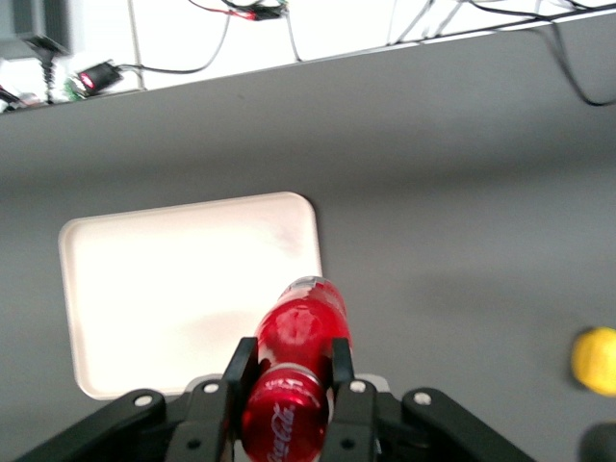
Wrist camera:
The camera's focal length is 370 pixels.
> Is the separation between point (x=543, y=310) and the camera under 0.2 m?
Nope.
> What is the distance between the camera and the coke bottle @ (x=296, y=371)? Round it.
Estimated at 12 cm.
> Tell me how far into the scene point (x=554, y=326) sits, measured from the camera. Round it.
49 cm, roughly.
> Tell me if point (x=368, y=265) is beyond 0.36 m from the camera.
Yep.
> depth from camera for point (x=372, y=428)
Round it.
Point (x=372, y=428) sits about 9 cm away.
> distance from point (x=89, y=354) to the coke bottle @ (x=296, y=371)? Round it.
Roughly 55 cm in a straight line.
